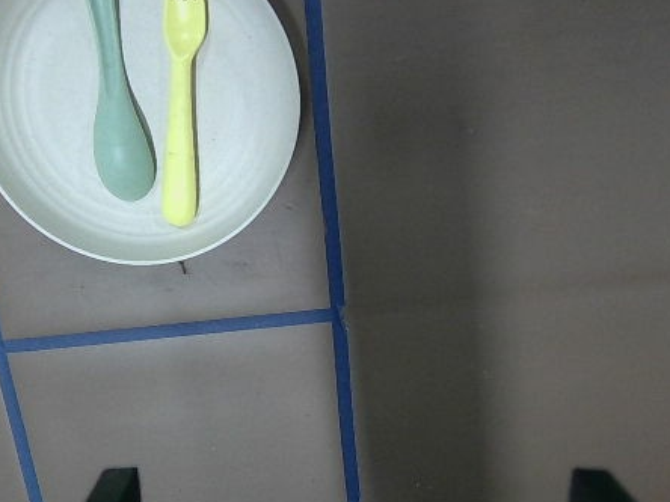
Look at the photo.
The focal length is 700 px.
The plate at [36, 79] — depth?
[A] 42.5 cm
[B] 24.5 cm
A
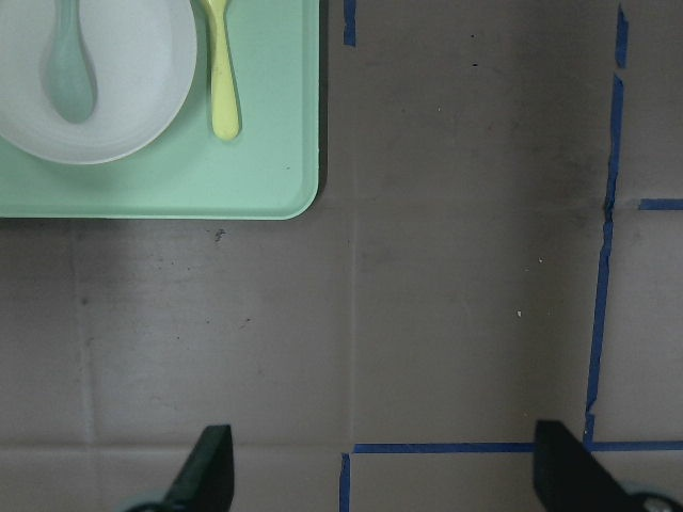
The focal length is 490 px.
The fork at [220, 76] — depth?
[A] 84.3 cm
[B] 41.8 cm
B
